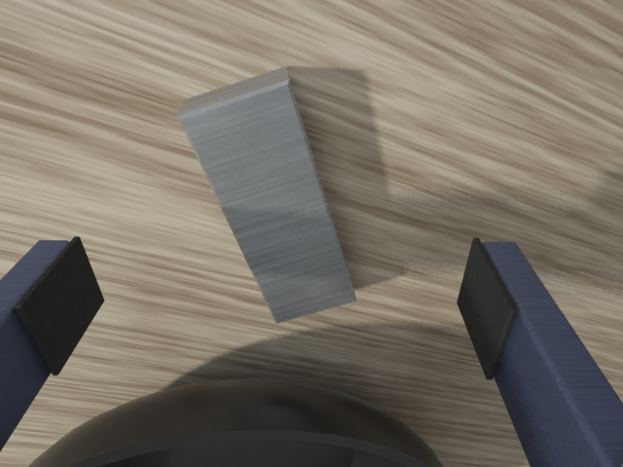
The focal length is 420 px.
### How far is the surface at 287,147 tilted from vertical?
about 90°

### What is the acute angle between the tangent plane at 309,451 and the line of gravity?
about 90°

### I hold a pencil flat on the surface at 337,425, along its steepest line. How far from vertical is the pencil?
about 3°

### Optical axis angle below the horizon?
about 57°

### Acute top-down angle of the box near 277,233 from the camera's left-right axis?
about 74°

